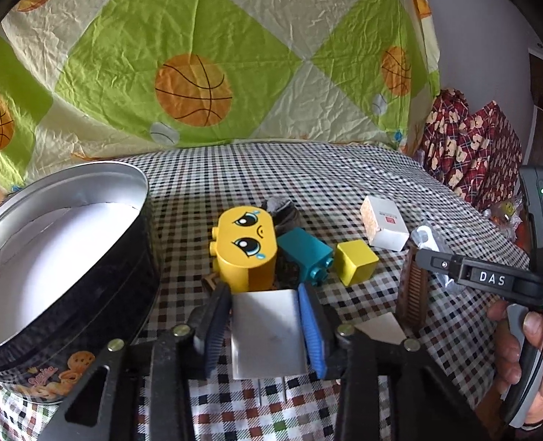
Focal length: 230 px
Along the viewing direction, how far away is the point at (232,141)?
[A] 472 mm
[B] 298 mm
[A] 472 mm

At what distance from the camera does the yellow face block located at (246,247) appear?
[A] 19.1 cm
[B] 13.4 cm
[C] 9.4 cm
[B] 13.4 cm

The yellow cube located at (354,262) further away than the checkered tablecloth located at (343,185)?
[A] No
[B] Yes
[A] No

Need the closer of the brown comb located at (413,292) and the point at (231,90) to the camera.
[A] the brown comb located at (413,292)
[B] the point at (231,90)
[A] the brown comb located at (413,292)

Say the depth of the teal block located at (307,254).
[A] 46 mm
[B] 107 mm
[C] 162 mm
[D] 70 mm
[C] 162 mm

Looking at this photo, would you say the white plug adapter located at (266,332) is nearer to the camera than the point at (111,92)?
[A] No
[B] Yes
[B] Yes

